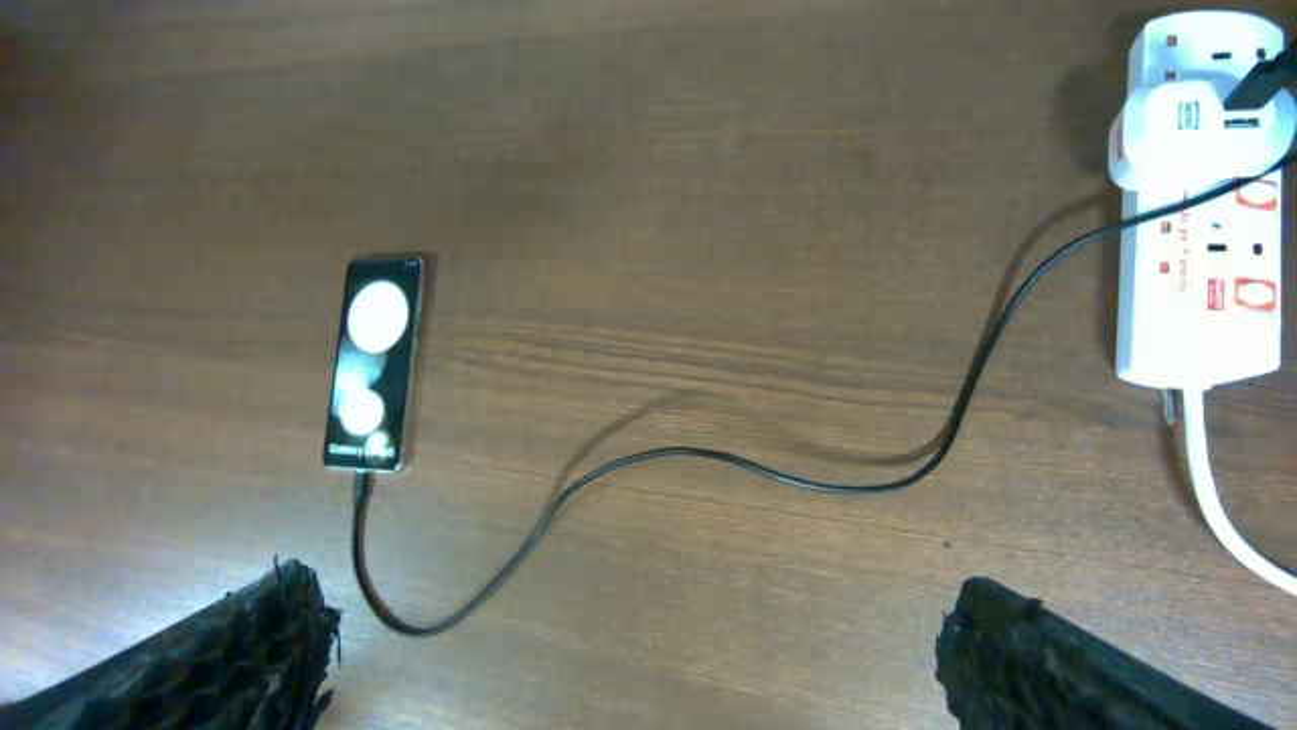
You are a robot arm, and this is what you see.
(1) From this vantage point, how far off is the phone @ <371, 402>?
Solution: 49.9 cm, roughly.
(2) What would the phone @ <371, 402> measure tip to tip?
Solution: About 16.7 cm, I think.
